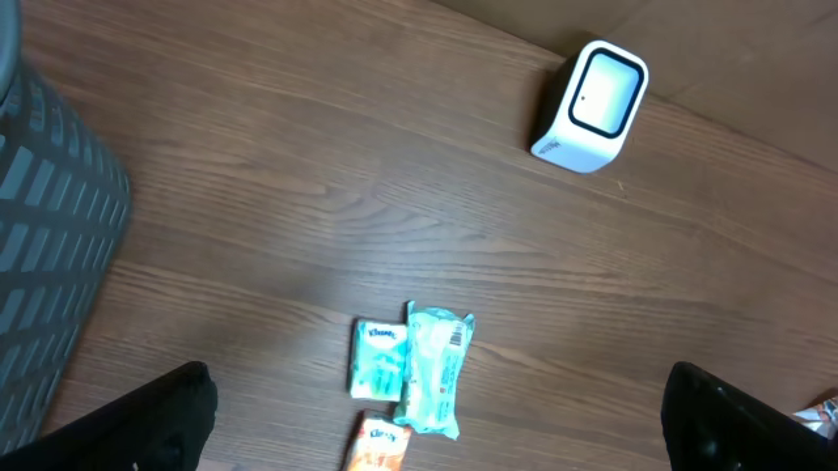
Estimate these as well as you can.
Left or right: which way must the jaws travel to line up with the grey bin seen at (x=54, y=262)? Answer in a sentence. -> To bring the tool in line with the grey bin seen at (x=54, y=262), nudge it left.
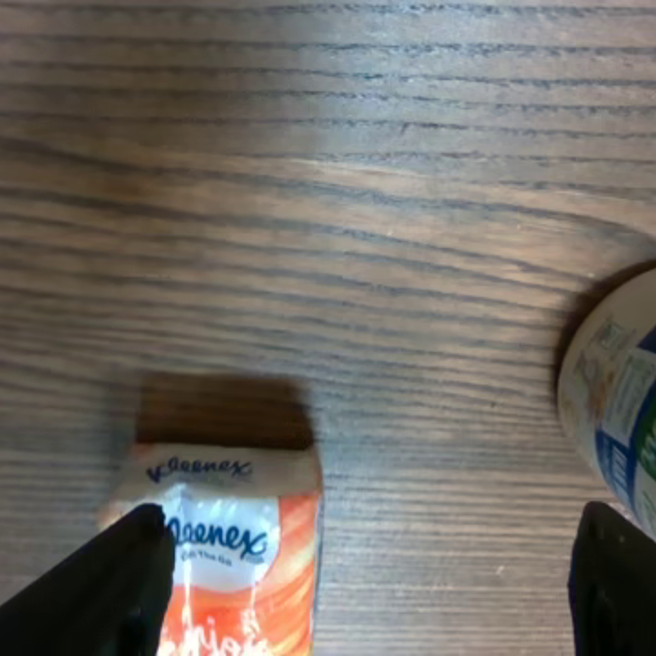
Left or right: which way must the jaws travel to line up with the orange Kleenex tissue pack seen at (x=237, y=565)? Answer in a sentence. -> To bring the tool in line with the orange Kleenex tissue pack seen at (x=237, y=565), nudge it left.
